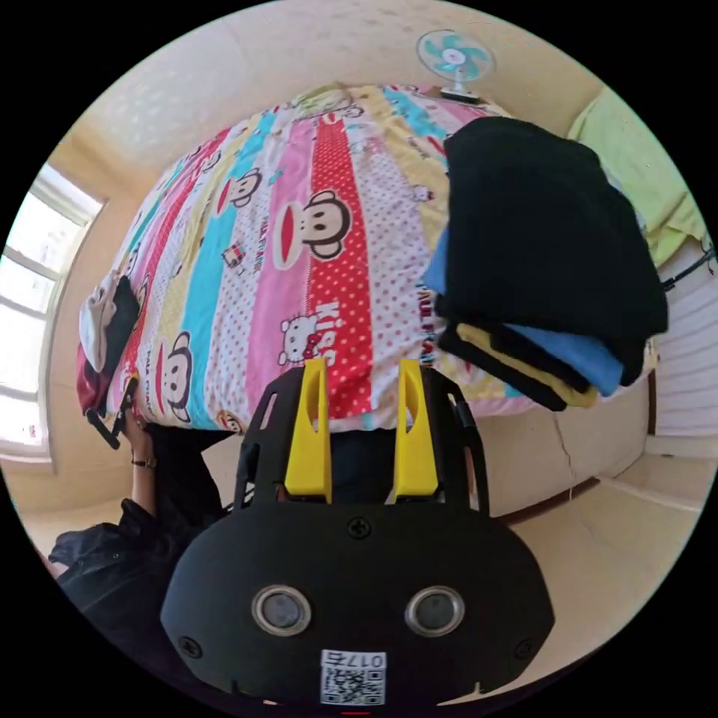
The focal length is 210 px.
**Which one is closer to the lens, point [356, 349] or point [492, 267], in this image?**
Point [492, 267]

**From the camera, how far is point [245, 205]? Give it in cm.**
43.6 cm

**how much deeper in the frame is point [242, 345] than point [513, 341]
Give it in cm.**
16.5 cm

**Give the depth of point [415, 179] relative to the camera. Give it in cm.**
35.5 cm

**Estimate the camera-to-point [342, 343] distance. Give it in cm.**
32.5 cm

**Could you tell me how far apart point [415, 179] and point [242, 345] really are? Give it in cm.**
51.6 cm

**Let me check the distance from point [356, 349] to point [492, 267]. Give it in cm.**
21.7 cm

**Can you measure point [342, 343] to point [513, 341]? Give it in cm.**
23.5 cm

